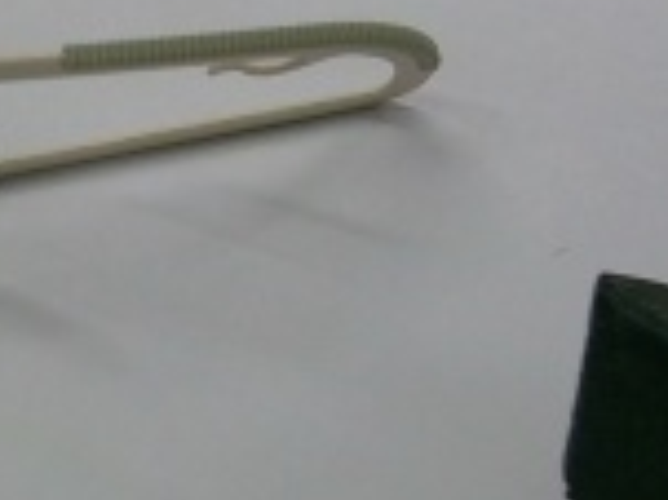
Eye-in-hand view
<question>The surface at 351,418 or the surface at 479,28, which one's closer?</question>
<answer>The surface at 351,418.</answer>
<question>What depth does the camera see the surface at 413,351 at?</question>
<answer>Approx. 240 mm.</answer>
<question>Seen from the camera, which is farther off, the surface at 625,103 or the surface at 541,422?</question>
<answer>The surface at 625,103.</answer>
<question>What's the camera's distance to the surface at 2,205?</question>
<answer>Approx. 271 mm.</answer>
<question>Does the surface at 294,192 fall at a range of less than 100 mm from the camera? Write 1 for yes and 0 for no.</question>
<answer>0</answer>
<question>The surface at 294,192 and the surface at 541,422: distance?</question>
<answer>Approx. 95 mm.</answer>
